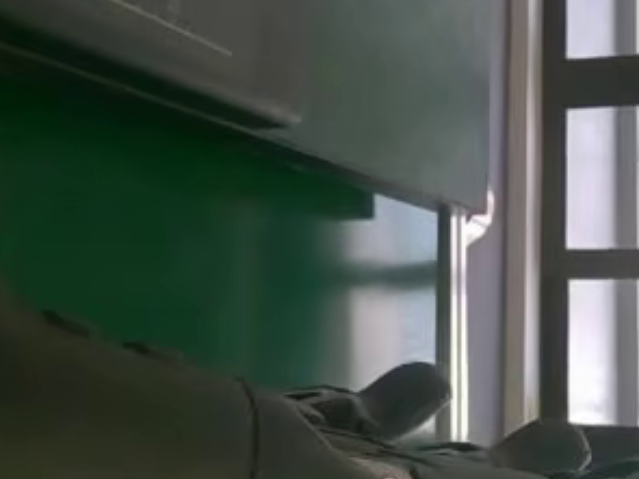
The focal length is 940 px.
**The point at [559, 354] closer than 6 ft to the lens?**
nope

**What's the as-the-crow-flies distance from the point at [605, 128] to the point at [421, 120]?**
about 7.2 ft

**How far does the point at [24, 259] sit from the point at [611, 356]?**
about 8.2 ft

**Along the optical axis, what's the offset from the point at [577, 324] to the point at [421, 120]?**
about -6.6 ft

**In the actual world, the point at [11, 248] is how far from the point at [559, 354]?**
about 7.9 ft

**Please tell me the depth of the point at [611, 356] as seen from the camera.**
about 8.8 ft

